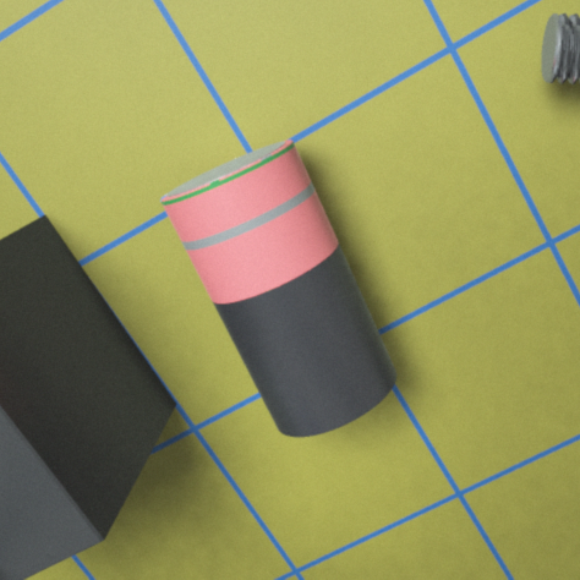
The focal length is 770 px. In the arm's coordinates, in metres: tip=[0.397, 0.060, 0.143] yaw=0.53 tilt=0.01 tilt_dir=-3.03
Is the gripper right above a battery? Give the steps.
Battery: at (283, 289)
Spot straight below the gripper: (336, 418)
Offset right in the image ≈ -0.006 m
Offset up in the image ≈ 0.038 m
Image right, in the arm's axes = (cos(yaw), sin(yaw)) = (cos(0.53), sin(0.53)) = (0.863, 0.506)
Image up, in the arm's axes = (-sin(yaw), cos(yaw)) = (-0.506, 0.863)
Move = offset right * image right + offset up * image up = -0.006 * (0.863, 0.506) + 0.038 * (-0.506, 0.863) = (-0.024, 0.030) m
New position = tip + move = (0.397, 0.060) + (-0.024, 0.030) = (0.373, 0.090) m
Length of the move = sqrt((-0.024)^2 + 0.030^2) = 0.038 m
Lined up (within 0.02 m)? 0.038 >= 0.02, so no
